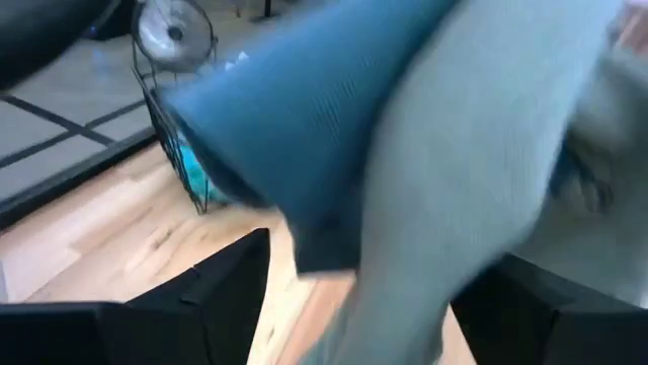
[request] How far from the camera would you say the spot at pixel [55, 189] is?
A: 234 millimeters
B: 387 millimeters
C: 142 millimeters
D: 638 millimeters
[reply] B
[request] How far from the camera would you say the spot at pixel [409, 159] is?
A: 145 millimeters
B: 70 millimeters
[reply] B
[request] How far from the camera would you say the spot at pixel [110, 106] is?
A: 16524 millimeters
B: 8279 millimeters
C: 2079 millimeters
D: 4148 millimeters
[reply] C
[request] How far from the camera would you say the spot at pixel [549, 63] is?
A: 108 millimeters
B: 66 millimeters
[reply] B
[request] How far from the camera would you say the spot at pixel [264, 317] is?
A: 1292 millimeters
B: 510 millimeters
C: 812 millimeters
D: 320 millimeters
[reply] D
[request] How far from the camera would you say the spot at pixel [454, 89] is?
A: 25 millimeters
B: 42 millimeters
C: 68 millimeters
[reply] C
